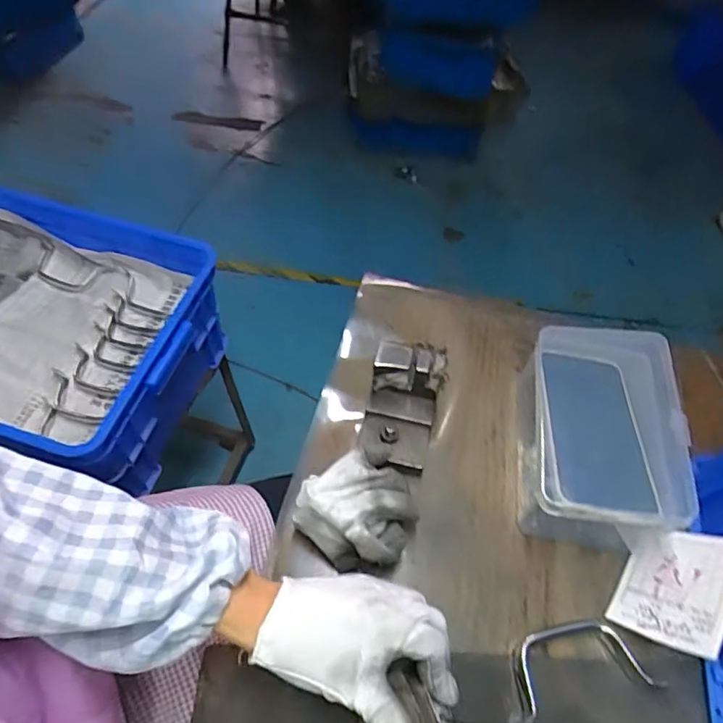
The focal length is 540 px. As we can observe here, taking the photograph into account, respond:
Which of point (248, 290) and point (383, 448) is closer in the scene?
point (383, 448)

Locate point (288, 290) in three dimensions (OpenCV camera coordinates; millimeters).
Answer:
(-231, -225, 1712)

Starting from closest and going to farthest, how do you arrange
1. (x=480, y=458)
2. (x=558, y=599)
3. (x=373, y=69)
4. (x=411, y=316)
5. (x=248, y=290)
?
(x=558, y=599)
(x=480, y=458)
(x=411, y=316)
(x=248, y=290)
(x=373, y=69)

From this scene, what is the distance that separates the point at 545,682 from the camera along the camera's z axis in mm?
406

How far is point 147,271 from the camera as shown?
836 mm

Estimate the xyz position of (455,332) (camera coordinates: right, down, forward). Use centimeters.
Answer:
(10.1, -3.2, 58.2)

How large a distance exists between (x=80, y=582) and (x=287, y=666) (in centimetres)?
12.9

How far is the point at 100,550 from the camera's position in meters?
0.313

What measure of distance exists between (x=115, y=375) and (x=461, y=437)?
0.497 meters

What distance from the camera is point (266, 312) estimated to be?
67.77 inches

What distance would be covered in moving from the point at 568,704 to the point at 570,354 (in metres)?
0.293

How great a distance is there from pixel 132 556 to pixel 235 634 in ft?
0.258

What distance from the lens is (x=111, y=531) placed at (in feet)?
1.072

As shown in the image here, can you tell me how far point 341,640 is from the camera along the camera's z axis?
325 millimetres

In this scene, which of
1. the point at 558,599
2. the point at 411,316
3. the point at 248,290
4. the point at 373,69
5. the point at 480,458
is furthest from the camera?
the point at 373,69

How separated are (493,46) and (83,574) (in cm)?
197.4

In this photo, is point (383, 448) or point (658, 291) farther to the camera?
point (658, 291)

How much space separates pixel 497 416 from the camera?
530 millimetres

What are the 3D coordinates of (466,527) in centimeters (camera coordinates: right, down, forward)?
(8.9, 14.1, 45.9)

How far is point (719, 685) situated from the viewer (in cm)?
40.0

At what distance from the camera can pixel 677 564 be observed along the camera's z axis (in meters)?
0.439

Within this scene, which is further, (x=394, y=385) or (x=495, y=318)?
(x=495, y=318)
